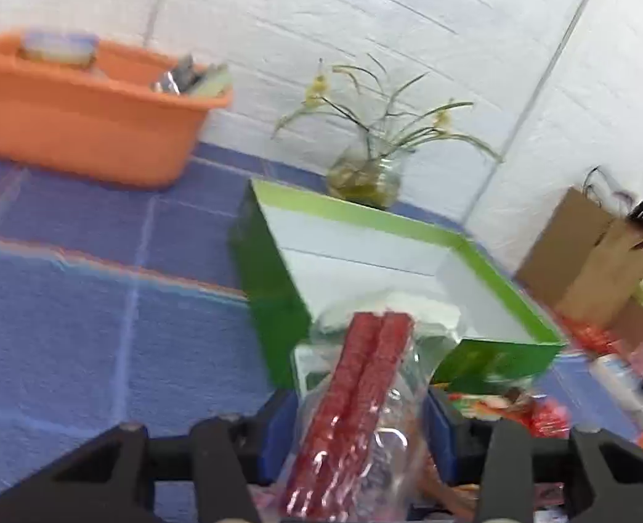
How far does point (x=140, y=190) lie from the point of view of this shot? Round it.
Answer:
48 cm
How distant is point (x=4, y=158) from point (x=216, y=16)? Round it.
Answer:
36 cm
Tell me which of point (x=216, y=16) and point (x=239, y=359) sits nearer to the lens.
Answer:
point (x=239, y=359)
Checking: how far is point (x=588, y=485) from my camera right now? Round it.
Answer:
6 cm
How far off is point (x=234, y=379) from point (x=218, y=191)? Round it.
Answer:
31 cm
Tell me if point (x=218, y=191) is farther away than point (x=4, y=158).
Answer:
yes
